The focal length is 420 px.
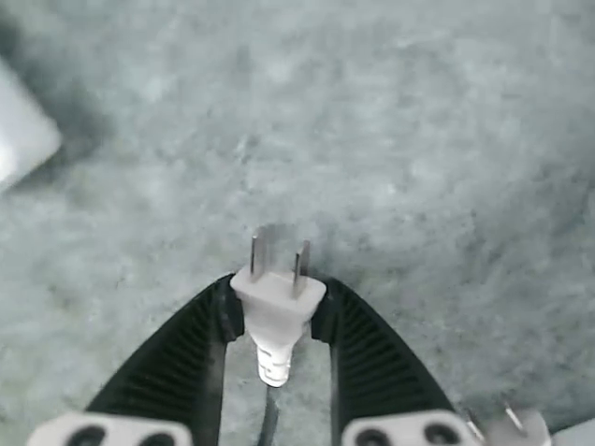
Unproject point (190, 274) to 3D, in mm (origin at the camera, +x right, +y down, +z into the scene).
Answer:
(-31, 15, 121)

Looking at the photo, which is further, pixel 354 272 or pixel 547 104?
pixel 354 272

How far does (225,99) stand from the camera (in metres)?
0.099

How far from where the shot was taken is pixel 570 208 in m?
0.105

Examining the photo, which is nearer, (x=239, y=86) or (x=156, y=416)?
(x=156, y=416)

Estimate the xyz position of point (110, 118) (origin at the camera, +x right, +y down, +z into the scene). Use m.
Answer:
(-0.045, -0.025, 0.103)

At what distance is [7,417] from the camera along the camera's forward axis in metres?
0.154

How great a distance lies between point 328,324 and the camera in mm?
113

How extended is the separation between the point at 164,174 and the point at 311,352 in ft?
0.228

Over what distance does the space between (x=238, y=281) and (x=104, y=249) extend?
39 mm

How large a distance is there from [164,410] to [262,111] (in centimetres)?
6.6

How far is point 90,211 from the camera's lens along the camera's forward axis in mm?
114

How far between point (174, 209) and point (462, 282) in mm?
81

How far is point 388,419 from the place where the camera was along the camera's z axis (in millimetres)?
74

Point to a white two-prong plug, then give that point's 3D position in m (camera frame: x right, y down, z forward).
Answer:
(275,322), at (-0.006, 0.027, 0.115)

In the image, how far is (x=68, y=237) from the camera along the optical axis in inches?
4.66

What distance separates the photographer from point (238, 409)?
0.474 ft

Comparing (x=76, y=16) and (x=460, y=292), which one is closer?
(x=76, y=16)
